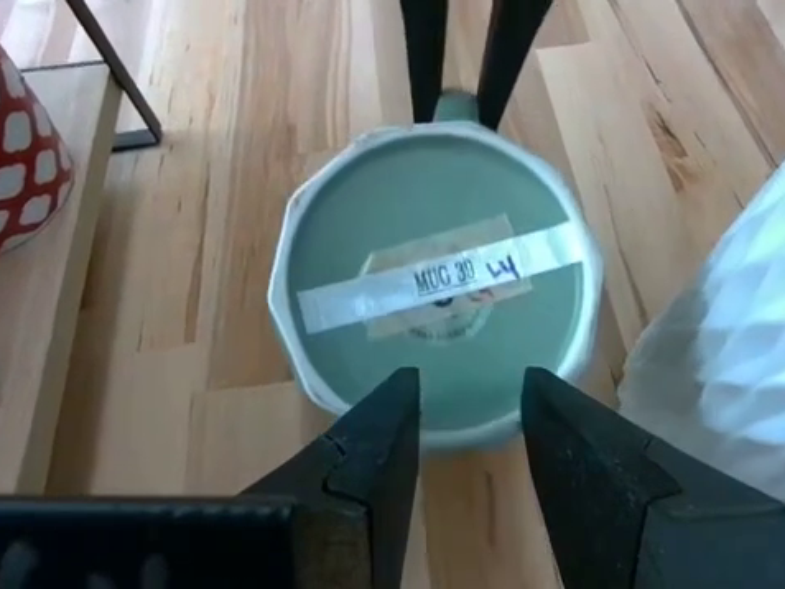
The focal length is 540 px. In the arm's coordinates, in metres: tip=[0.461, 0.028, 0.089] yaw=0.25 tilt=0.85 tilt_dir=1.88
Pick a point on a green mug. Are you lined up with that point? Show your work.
Green mug: pixel (435, 278)
Going straight down, the gripper lands at: (479, 396)
Offset right in the image: about -0.008 m
Offset up in the image: about 0.026 m
Image right, in the arm's axes = (cos(yaw), sin(yaw)) = (cos(0.25), sin(0.25)) = (0.969, 0.247)
Image up, in the arm's axes = (-sin(yaw), cos(yaw)) = (-0.247, 0.969)
Move = offset right * image right + offset up * image up = -0.008 * (0.969, 0.247) + 0.026 * (-0.247, 0.969) = (-0.014, 0.023) m
New position = tip + move = (0.461, 0.028) + (-0.014, 0.023) = (0.447, 0.051) m
Distance to move = sqrt((-0.014)^2 + 0.023^2) = 0.027 m
Lined up (within 0.02 m)? 0.027 >= 0.02, so no
